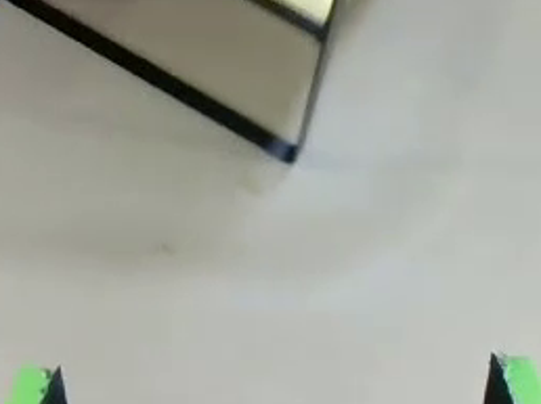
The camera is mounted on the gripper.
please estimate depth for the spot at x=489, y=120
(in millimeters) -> 431 mm.
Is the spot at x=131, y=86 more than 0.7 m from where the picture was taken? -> No.
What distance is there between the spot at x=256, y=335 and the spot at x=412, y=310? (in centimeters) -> 8.4 cm.
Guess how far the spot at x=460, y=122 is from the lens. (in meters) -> 0.430 m.
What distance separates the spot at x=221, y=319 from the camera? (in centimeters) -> 39.6 cm.
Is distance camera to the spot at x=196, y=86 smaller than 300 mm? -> No.
